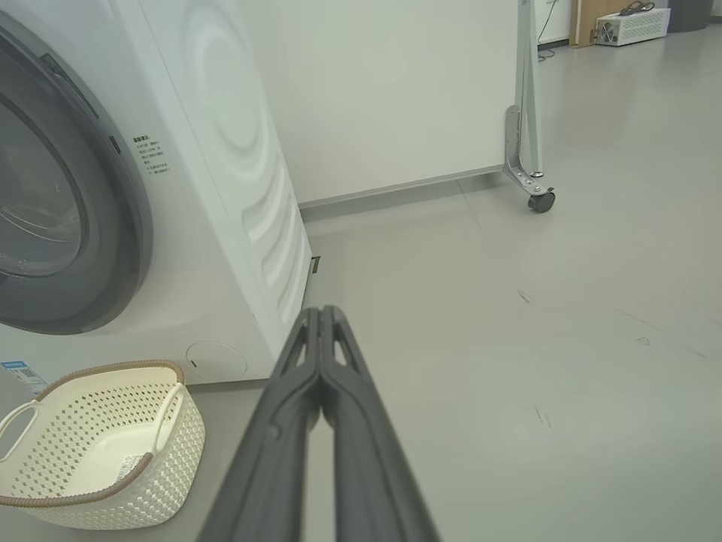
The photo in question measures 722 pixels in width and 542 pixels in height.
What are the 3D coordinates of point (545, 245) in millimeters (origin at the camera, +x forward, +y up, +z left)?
(836, 57, -397)

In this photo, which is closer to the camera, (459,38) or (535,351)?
(535,351)

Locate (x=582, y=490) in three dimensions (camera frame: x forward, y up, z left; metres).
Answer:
(0.440, -0.252, -0.253)

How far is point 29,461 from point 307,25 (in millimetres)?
1006

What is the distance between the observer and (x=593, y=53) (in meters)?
2.180

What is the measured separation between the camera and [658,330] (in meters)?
0.597

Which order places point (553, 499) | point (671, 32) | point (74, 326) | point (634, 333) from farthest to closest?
1. point (671, 32)
2. point (634, 333)
3. point (74, 326)
4. point (553, 499)

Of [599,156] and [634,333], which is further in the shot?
[599,156]

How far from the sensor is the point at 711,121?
1151 millimetres

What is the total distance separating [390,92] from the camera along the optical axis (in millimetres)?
938

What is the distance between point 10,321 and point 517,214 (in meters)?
1.063

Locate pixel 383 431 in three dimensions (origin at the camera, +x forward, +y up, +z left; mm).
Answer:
(69, -30, -4)

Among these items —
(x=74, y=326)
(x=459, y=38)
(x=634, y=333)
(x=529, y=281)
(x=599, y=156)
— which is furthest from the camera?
(x=599, y=156)

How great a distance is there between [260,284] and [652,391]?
0.573m

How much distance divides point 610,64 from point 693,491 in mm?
2111

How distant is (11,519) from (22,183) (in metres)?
0.540

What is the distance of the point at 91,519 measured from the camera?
16.84 inches

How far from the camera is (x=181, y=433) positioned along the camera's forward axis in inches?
19.81

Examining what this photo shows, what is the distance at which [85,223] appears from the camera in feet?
1.477

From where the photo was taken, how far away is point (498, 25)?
88.1 centimetres

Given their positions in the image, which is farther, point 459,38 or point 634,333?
point 459,38

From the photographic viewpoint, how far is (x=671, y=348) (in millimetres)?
567

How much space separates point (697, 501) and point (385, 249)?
69.0 cm
